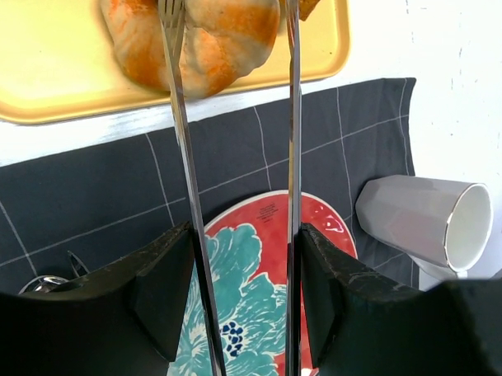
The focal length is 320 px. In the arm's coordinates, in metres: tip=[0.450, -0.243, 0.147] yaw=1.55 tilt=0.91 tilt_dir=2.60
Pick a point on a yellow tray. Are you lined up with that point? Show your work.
Yellow tray: pixel (61, 73)
Spot straight below the gripper: (165, 196)
Gap right in the image ≈ -0.065 m
Gap up in the image ≈ 0.085 m
Image right, in the arm's axes = (cos(yaw), sin(yaw)) = (cos(1.55), sin(1.55)) = (0.021, 1.000)
Image up, in the arm's axes = (-sin(yaw), cos(yaw)) = (-1.000, 0.021)
Move = gap right × image right + gap up × image up = -0.065 × (0.021, 1.000) + 0.085 × (-1.000, 0.021) = (-0.086, -0.063) m
New position = tip + move = (0.450, -0.243) + (-0.086, -0.063) = (0.364, -0.306) m
Length of the move = √((-0.086)² + (-0.063)²) = 0.107 m
Lined up (within 0.02 m)? 0.107 ≥ 0.02, so no
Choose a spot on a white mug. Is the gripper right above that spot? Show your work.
White mug: pixel (437, 220)
Spot straight below the gripper: (165, 196)
Gap right in the image ≈ 0.204 m
Gap up in the image ≈ -0.023 m
Image right, in the arm's axes = (cos(yaw), sin(yaw)) = (cos(1.55), sin(1.55)) = (0.021, 1.000)
Image up, in the arm's axes = (-sin(yaw), cos(yaw)) = (-1.000, 0.021)
Move = gap right × image right + gap up × image up = 0.204 × (0.021, 1.000) + (-0.023) × (-1.000, 0.021) = (0.027, 0.204) m
New position = tip + move = (0.450, -0.243) + (0.027, 0.204) = (0.477, -0.039) m
Length of the move = √(0.027² + 0.204²) = 0.206 m
Lined up (within 0.02 m)? 0.206 ≥ 0.02, so no
